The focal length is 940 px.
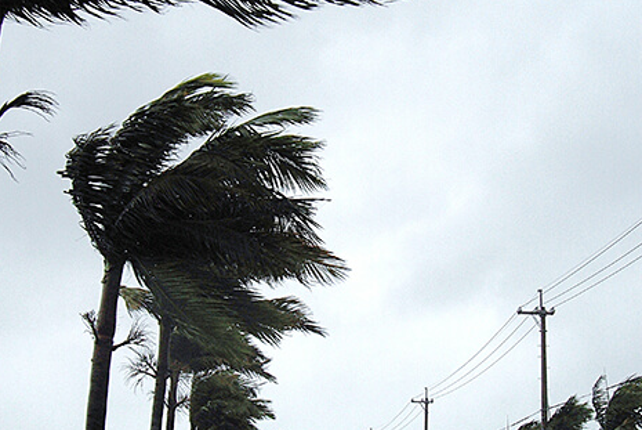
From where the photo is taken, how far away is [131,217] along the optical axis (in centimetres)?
1047

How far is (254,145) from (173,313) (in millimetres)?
2391

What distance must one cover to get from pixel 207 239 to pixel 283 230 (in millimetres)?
1249

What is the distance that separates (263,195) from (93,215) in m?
2.16

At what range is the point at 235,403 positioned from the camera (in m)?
27.6

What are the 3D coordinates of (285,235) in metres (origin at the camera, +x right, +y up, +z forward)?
(-0.44, -0.26, 11.51)

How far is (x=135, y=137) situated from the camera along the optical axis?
1108 centimetres

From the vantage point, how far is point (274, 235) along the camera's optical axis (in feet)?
37.3

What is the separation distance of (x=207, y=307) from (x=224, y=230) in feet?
3.06

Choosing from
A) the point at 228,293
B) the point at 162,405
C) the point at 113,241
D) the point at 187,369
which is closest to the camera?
the point at 113,241

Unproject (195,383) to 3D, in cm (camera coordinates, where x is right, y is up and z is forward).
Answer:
(-379, -510, 2828)

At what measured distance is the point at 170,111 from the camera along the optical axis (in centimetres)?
1119

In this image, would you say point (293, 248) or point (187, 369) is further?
point (187, 369)

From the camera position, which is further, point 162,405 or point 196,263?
point 162,405

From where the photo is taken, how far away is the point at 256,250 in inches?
435

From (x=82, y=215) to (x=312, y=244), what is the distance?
9.79 feet

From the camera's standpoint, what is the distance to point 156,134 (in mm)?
11156

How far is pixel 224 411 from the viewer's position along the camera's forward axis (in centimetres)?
2984

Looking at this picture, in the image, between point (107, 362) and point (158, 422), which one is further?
point (158, 422)

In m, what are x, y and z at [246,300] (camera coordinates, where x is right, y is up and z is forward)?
(-1.03, -1.18, 12.93)

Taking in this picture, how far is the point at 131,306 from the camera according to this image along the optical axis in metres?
17.7

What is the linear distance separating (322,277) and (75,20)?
571 centimetres

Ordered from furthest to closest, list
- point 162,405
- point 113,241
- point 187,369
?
point 187,369
point 162,405
point 113,241
